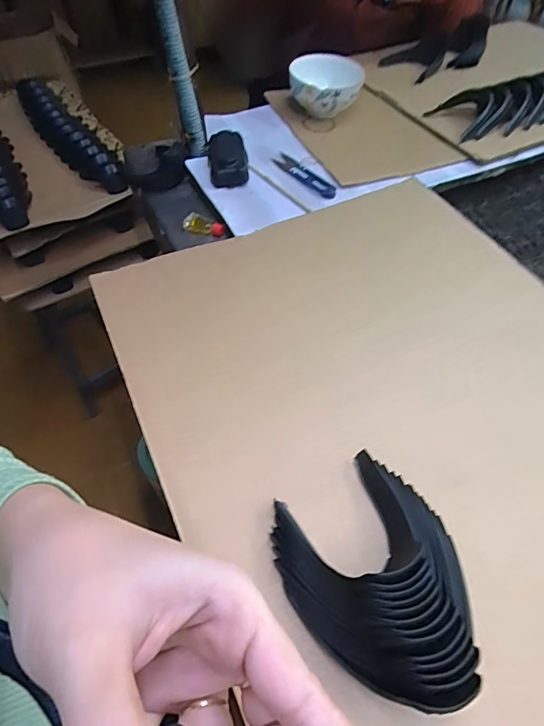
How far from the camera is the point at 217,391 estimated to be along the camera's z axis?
0.382 metres

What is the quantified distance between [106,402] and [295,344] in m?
1.038

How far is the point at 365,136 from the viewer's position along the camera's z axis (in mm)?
690

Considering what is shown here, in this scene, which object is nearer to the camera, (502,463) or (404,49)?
(502,463)

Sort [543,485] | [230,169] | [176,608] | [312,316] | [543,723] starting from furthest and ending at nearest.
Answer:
[230,169] > [312,316] > [543,485] > [543,723] > [176,608]

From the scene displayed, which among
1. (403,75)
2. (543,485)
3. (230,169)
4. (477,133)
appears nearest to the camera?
(543,485)

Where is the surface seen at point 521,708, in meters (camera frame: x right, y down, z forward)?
(0.135, 0.187, 0.238)

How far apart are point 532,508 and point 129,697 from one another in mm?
289

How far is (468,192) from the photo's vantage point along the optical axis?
0.675 m

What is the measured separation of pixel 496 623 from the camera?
0.260m

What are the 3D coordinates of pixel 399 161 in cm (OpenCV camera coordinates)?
(20.1, -31.6, 68.7)

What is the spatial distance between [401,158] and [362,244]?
0.297m

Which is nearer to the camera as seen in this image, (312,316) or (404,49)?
(312,316)

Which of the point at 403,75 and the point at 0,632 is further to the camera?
the point at 403,75

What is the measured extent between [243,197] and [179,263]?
18.2cm

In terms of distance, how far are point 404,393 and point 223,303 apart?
18.8 centimetres

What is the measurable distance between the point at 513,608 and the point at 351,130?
668 mm

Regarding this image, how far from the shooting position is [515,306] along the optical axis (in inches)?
15.84

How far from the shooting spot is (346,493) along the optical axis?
30.7 centimetres

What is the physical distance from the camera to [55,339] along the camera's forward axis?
4.909 ft

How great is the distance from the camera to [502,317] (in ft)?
1.301

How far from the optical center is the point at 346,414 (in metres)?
0.353

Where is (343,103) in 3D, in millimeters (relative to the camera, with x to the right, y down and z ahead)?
(108, -392, 661)
